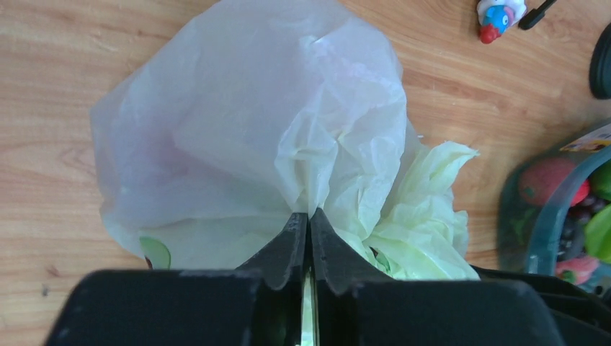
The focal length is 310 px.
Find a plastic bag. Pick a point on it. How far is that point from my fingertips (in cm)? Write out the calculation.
Where the fingertips would meet: pixel (308, 212), depth ≈ 14.9 cm
Plastic bag: pixel (198, 171), depth ≈ 16.9 cm
Ahead = object depth - fingertip depth = 16.9 - 14.9 = 2.0 cm
Right of the fingertips ≈ -6.0 cm
Down from the fingertips ≈ -2.0 cm
Distance = sqrt(ahead^2 + right^2 + down^2) = sqrt(2.0^2 + (-6.0)^2 + (-2.0)^2) = 6.6 cm
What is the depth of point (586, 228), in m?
0.404
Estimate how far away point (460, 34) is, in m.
0.310
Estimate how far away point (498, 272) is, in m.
0.219
